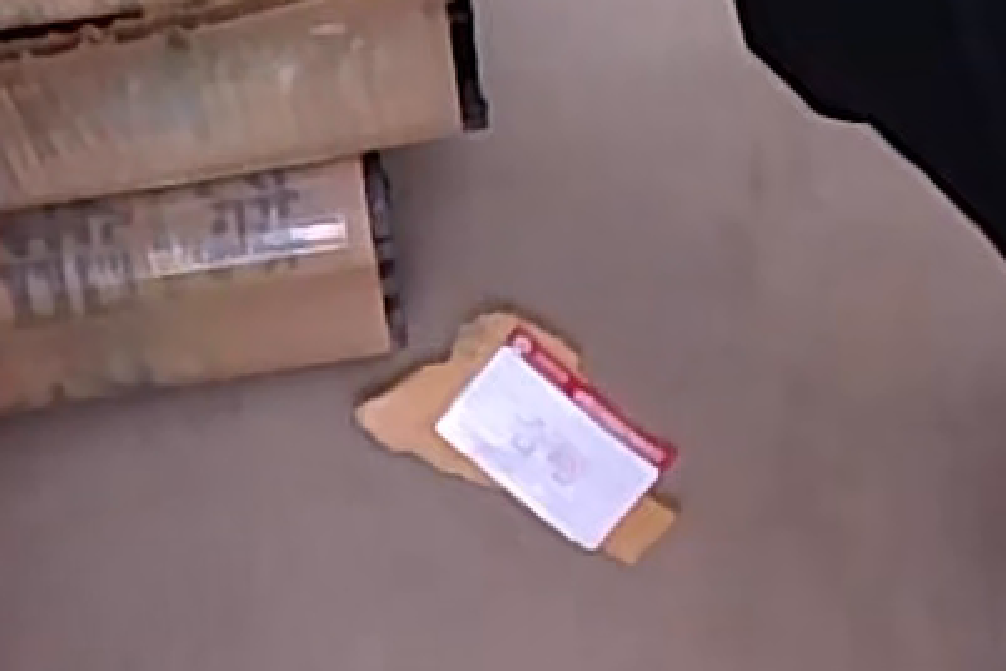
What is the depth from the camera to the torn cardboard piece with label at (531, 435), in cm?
81.2
